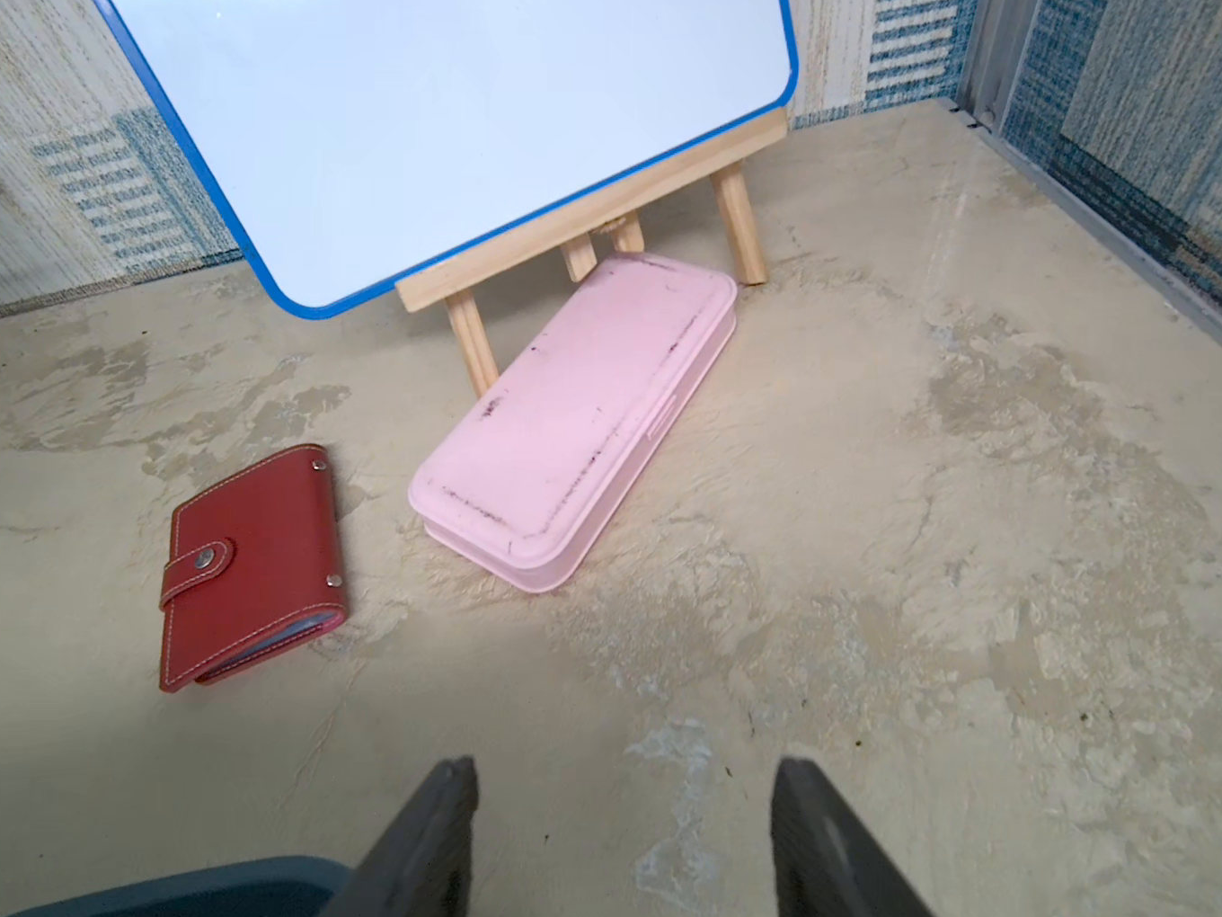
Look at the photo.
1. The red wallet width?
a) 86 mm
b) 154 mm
a) 86 mm
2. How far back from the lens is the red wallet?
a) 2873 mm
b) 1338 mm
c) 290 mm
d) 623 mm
c) 290 mm
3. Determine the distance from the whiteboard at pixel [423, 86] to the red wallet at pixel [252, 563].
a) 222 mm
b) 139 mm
a) 222 mm
